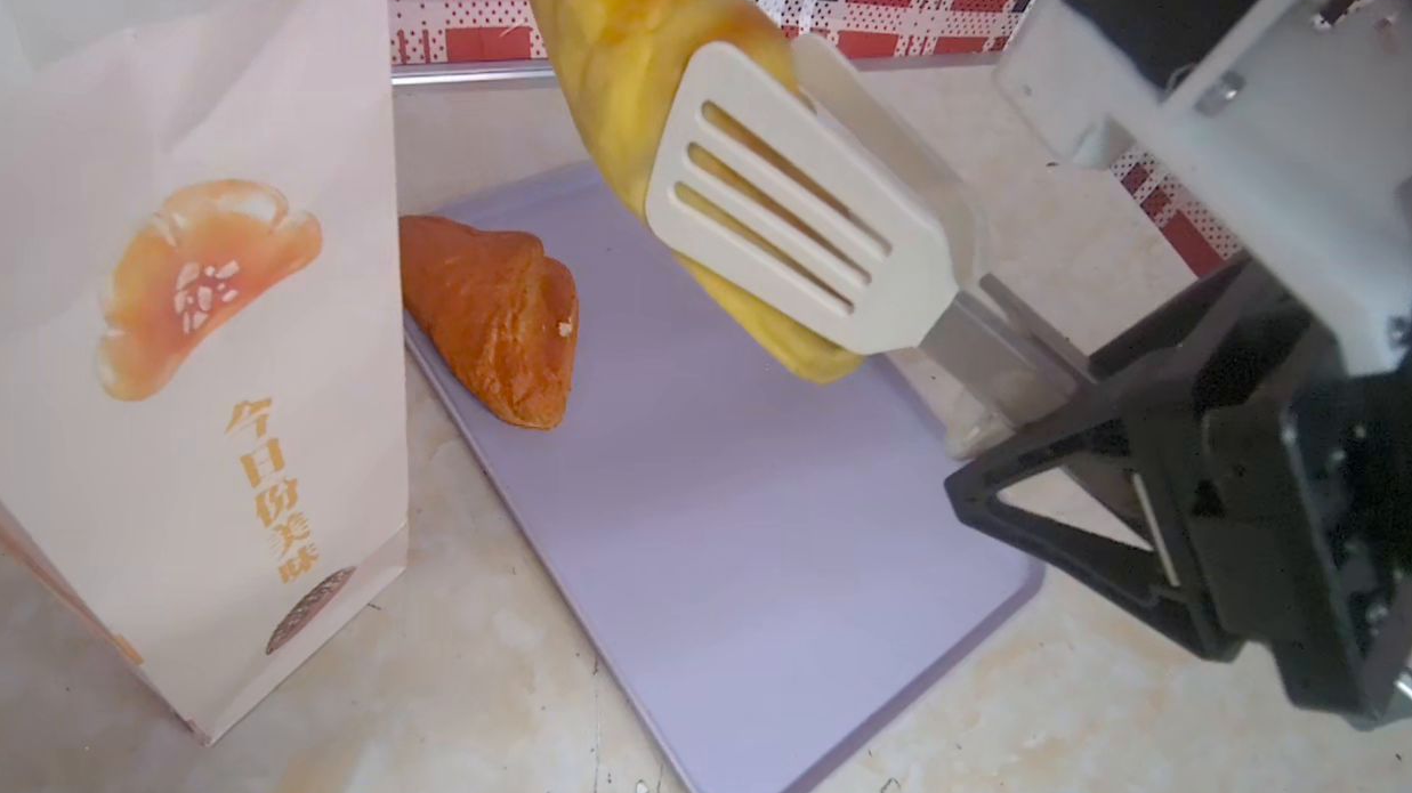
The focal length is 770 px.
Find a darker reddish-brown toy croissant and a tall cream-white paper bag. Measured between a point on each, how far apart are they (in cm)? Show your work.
Darker reddish-brown toy croissant: at (493, 322), depth ≈ 40.3 cm
Tall cream-white paper bag: at (202, 333), depth ≈ 18.2 cm
Gap in the image plane ≈ 5.8 cm
Depth gap = 40.3 - 18.2 = 22.1 cm
Total distance = √(gap in the image plane² + depth gap²) = √(5.8² + 22.1²) = 22.8 cm
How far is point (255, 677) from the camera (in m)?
0.313
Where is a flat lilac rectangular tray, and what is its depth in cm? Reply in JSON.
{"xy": [724, 569], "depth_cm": 41.5}
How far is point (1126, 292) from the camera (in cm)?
62.2
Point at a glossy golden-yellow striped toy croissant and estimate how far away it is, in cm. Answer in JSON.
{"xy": [630, 37], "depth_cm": 20.7}
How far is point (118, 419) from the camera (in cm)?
17.6
